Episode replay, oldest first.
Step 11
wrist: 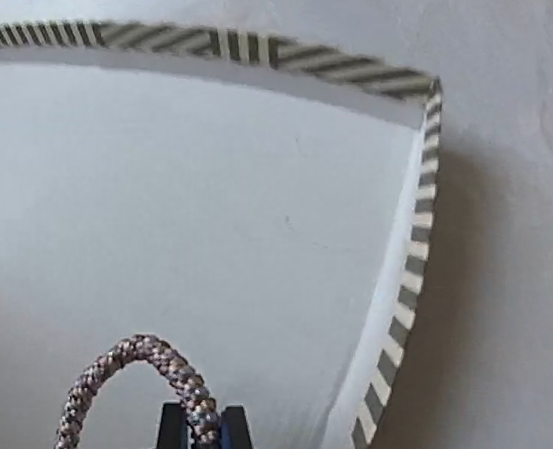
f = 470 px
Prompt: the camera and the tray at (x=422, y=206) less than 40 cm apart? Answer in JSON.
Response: {"value": true}

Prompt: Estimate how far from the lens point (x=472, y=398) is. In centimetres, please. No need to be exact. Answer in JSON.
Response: {"value_cm": 16}

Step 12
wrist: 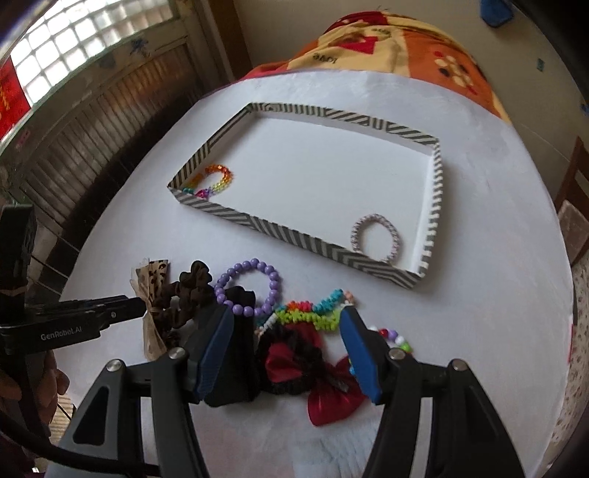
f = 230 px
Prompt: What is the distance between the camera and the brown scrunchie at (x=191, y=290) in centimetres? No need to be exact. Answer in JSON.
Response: {"value_cm": 21}

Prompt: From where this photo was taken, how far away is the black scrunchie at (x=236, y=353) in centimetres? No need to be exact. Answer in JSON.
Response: {"value_cm": 17}

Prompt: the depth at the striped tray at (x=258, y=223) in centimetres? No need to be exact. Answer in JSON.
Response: {"value_cm": 23}

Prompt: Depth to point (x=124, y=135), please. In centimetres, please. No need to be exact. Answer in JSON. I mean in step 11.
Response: {"value_cm": 23}

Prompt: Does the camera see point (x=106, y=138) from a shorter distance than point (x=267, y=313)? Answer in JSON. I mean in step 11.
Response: {"value": false}

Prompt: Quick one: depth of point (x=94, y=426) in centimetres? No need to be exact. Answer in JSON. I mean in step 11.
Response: {"value_cm": 15}

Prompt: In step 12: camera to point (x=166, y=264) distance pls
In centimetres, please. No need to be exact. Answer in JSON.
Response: {"value_cm": 25}

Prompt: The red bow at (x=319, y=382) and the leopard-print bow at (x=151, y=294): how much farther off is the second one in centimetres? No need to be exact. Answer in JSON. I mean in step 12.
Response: {"value_cm": 5}

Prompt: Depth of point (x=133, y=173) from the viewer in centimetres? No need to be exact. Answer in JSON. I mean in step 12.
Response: {"value_cm": 38}

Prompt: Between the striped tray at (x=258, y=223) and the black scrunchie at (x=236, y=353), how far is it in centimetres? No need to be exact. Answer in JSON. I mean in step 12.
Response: {"value_cm": 13}

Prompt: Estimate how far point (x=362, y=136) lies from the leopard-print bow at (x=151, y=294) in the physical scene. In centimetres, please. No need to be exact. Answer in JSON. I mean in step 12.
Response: {"value_cm": 36}

